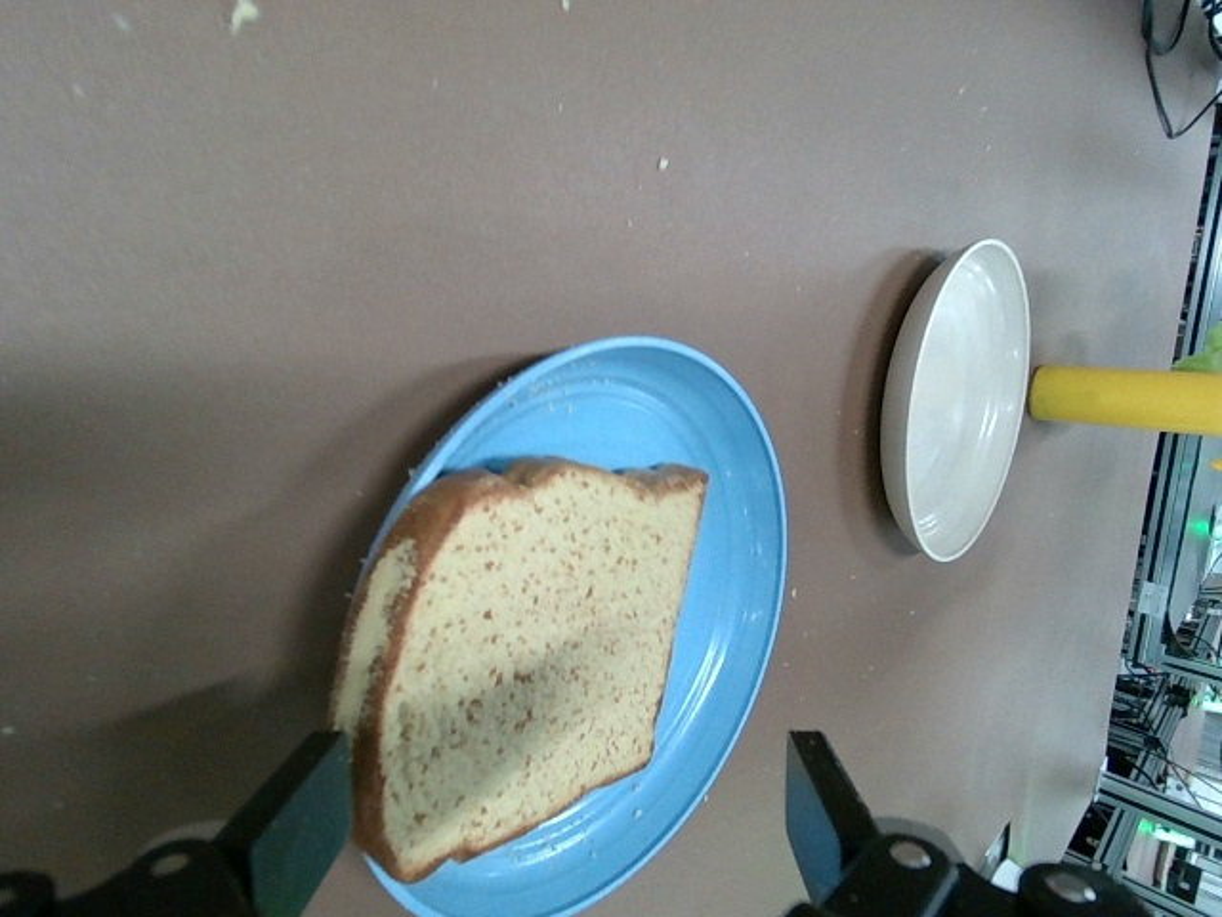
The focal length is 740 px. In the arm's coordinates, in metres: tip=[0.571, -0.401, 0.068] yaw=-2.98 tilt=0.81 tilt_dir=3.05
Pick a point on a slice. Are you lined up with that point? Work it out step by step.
Slice: pixel (510, 631)
Going straight down, the gripper lands at: (481, 689)
Gap right in the image ≈ 0.012 m
Gap up in the image ≈ 0.011 m
Image right, in the arm's axes = (cos(yaw), sin(yaw)) = (cos(-2.98), sin(-2.98)) = (-0.987, -0.161)
Image up, in the arm's axes = (-sin(yaw), cos(yaw)) = (0.161, -0.987)
Move = gap right · image right + gap up · image up = 0.012 · (-0.987, -0.161) + 0.011 · (0.161, -0.987) = (-0.010, -0.013) m
Goal = tip + move = (0.571, -0.401) + (-0.010, -0.013) = (0.561, -0.414) m
Distance to move = √((-0.010)² + (-0.013)²) = 0.016 m
Lined up (within 0.02 m)? 0.016 < 0.02, so yes
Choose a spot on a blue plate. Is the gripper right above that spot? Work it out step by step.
Blue plate: pixel (617, 402)
Going straight down, the gripper lands at: (481, 689)
Gap right in the image ≈ 0.085 m
Gap up in the image ≈ 0.057 m
Image right, in the arm's axes = (cos(yaw), sin(yaw)) = (cos(-2.98), sin(-2.98)) = (-0.987, -0.161)
Image up, in the arm's axes = (-sin(yaw), cos(yaw)) = (0.161, -0.987)
Move = gap right · image right + gap up · image up = 0.085 · (-0.987, -0.161) + 0.057 · (0.161, -0.987) = (-0.075, -0.070) m
Goal = tip + move = (0.571, -0.401) + (-0.075, -0.070) = (0.496, -0.471) m
Distance to move = √((-0.075)² + (-0.070)²) = 0.103 m
Lined up (within 0.02 m)? 0.103 ≥ 0.02, so no
